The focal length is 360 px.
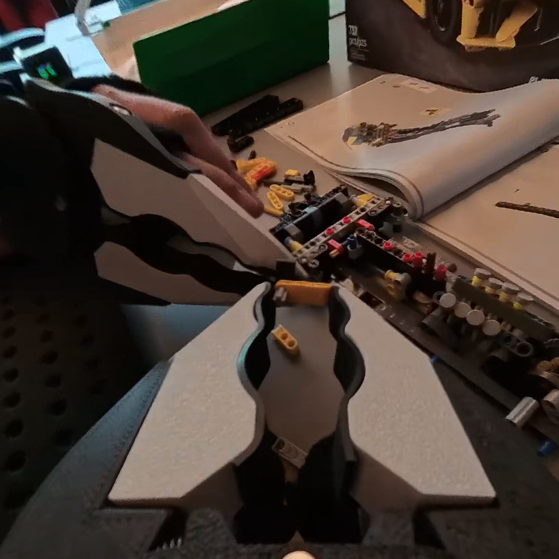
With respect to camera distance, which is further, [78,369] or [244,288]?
[78,369]

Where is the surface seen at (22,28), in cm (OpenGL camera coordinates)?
(-160.6, 155.0, -267.7)

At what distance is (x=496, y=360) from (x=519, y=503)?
5.47 inches

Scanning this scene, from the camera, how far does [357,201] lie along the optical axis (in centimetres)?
28.1

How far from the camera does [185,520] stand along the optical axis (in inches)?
2.35

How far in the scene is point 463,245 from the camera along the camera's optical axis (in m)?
0.252

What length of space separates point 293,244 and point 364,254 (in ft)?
0.165

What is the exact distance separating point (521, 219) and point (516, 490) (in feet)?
0.835

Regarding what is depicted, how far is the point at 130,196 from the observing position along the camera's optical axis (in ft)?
0.548

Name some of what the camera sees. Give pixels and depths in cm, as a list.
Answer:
- green box (234, 47): 52.1 cm
- small yellow beam (285, 338): 23.2 cm
- open instruction booklet (456, 150): 28.9 cm

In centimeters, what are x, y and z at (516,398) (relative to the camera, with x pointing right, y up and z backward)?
(11.8, -5.9, -16.2)

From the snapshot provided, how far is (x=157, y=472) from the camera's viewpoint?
65 millimetres

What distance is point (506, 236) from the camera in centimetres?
24.8

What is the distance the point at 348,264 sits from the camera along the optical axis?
0.842ft

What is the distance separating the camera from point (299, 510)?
0.515 ft

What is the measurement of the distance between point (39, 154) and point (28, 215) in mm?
31
